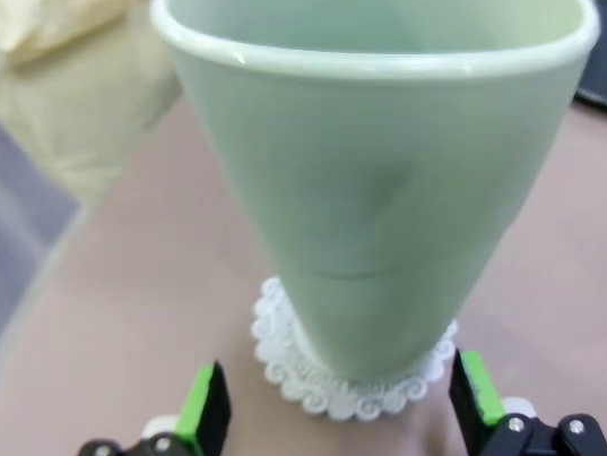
The point at 147,8 is at a depth of 416 millimetres.
The estimated depth of the point at 34,57 from the camera is 359 millimetres.
For the point at 59,125 versus the point at 410,266, closer to the camera is the point at 410,266.
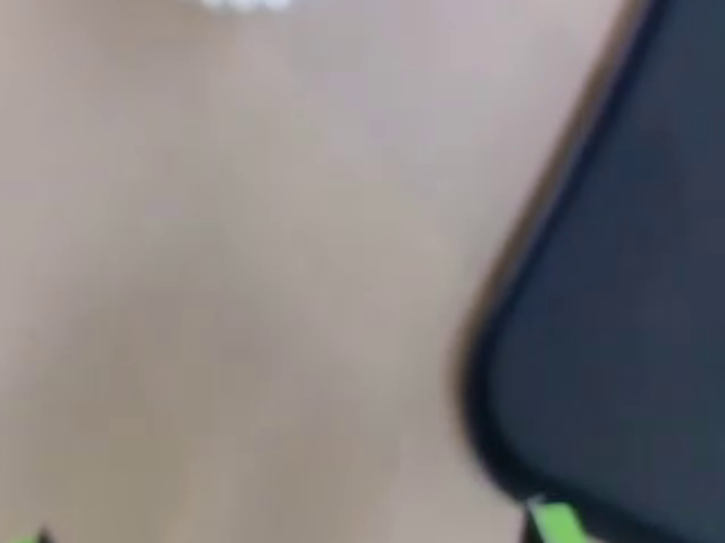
The point at 614,135 is at a depth of 301 millimetres.
The estimated depth of the point at 205,453 from the camera is 309 millimetres.
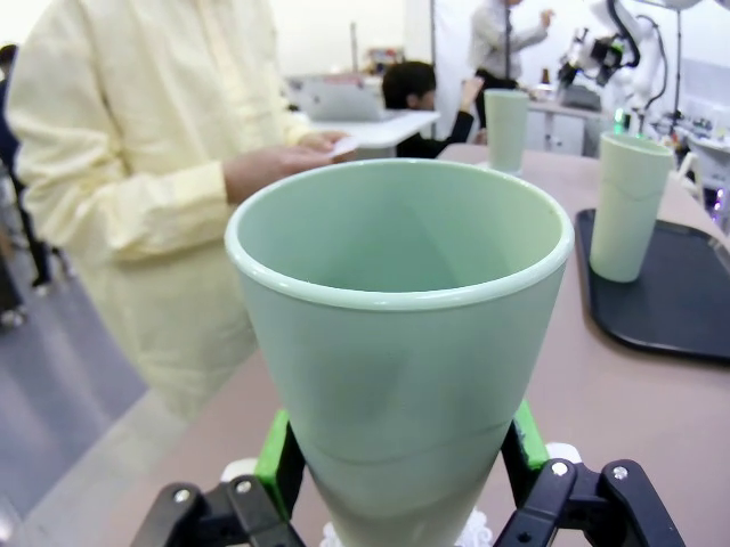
The point at 222,25 is at a depth of 481 millimetres.
The estimated depth of the point at 590,380 from the camera is 304 millimetres.
